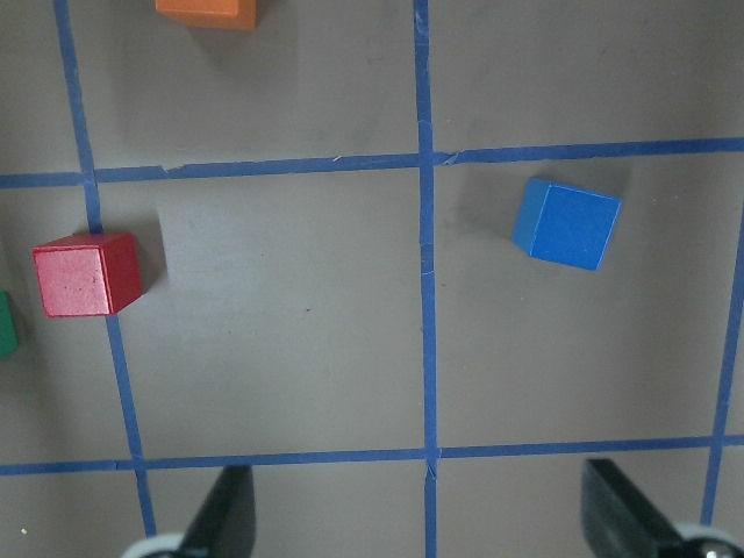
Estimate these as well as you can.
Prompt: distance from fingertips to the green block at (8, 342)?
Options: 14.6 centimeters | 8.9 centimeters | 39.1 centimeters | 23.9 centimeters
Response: 39.1 centimeters

